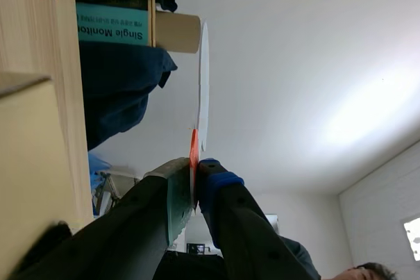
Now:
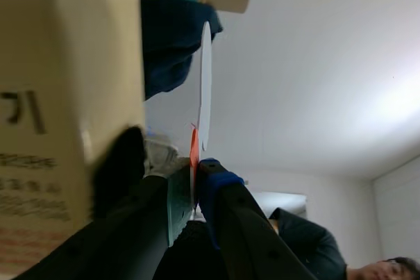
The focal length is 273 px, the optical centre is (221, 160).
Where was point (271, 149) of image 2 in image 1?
[239, 172]
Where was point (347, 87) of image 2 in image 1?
[305, 111]
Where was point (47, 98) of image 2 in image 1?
out of view
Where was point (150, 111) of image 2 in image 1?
[112, 143]
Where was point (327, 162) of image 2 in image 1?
[293, 181]
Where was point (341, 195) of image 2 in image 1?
[310, 211]
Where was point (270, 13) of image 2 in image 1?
[225, 45]
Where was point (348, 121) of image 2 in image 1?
[309, 141]
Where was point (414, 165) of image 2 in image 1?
[374, 178]
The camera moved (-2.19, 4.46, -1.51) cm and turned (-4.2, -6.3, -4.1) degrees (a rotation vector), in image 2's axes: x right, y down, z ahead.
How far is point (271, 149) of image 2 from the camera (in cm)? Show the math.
Match in image 1: (239, 172)
Lens distortion: small
With the camera's turn undone = (239, 172) rotated by (4.2, 6.3, 4.1) degrees = (269, 154)
Parallax in y = 154 - 149 = 5 px, too small to triangulate
Depth by eye ~ 211.9 cm
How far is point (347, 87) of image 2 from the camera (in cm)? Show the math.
Match in image 1: (305, 111)
Lens distortion: small
With the camera's turn undone = (305, 111) rotated by (4.2, 6.3, 4.1) degrees = (345, 95)
Parallax in y = 95 - 87 = 8 px, too small to triangulate
Depth by eye ~ 141.3 cm
